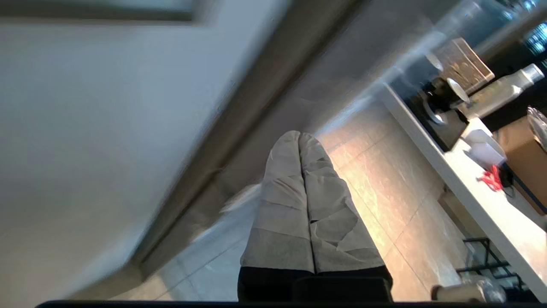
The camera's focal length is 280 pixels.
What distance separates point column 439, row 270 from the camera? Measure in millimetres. 1868 millimetres
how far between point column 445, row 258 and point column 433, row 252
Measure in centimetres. 12.7 centimetres
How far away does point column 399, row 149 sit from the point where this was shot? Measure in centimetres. 240.8 centimetres
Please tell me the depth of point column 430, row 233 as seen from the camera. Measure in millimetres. 2019 millimetres
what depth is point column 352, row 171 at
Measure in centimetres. 197.0 centimetres
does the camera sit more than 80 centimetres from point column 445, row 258 Yes
